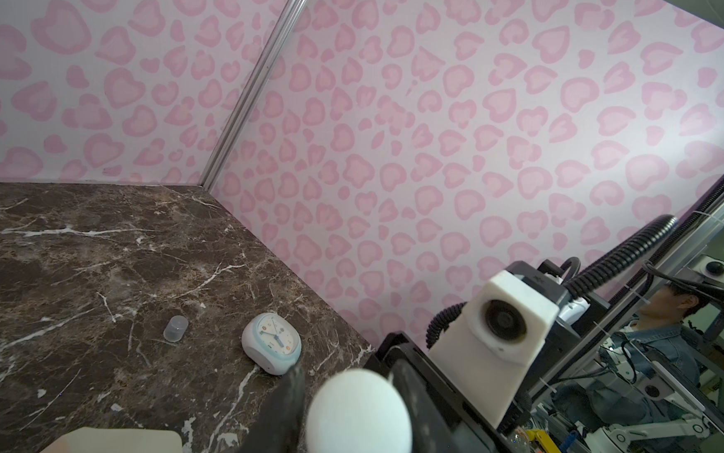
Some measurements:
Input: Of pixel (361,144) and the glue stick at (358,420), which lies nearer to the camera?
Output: The glue stick at (358,420)
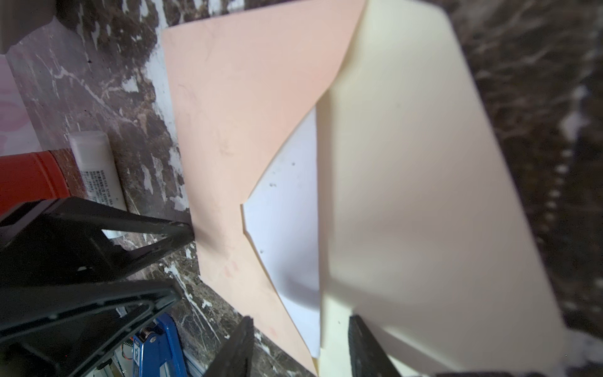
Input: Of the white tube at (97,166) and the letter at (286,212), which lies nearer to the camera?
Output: The letter
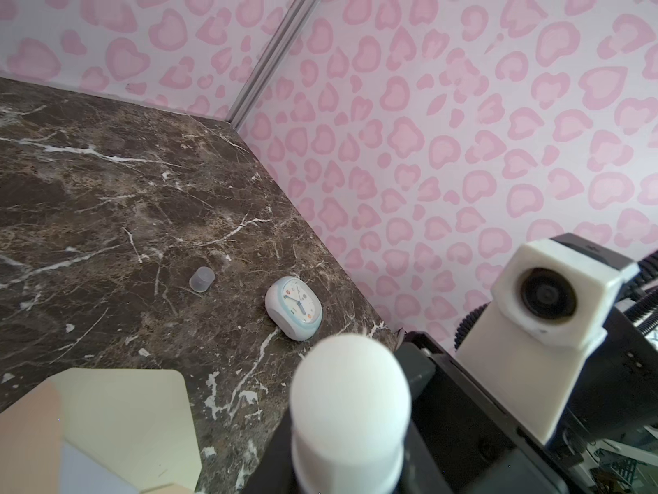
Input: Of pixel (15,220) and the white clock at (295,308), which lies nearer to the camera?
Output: Pixel (15,220)
